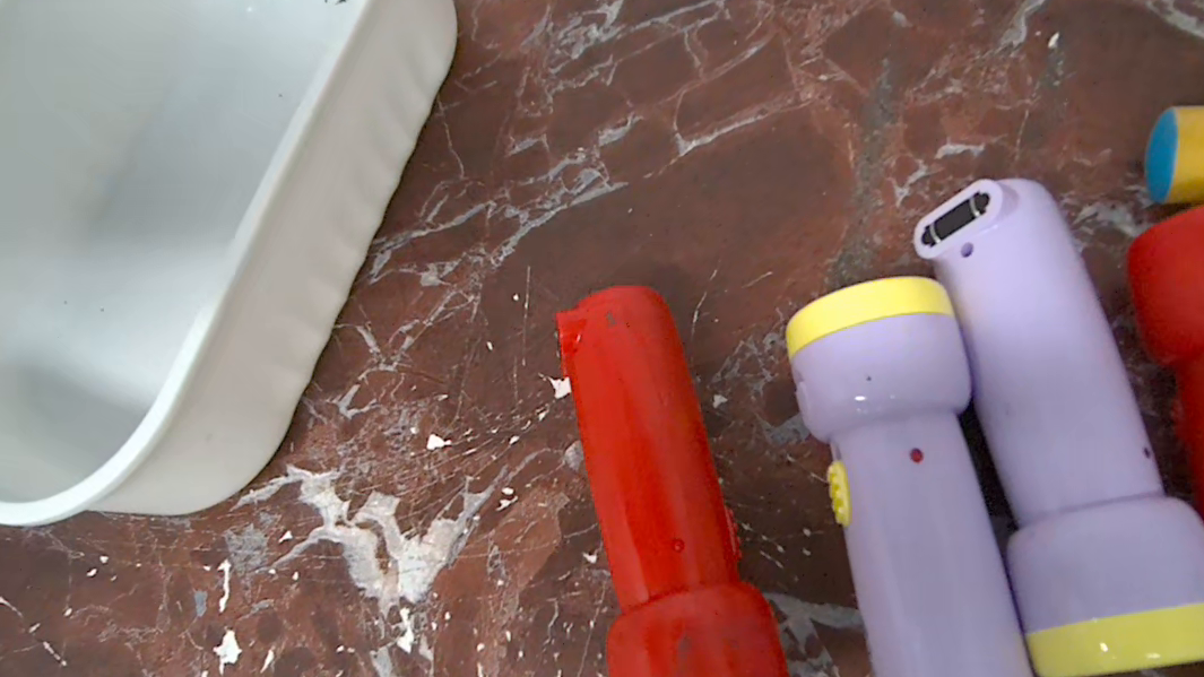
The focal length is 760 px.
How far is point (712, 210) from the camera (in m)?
0.269
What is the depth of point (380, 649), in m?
0.248
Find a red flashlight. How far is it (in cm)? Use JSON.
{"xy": [695, 645], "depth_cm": 18.6}
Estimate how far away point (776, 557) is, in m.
0.230
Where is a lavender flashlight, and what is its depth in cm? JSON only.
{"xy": [1125, 593], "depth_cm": 16.8}
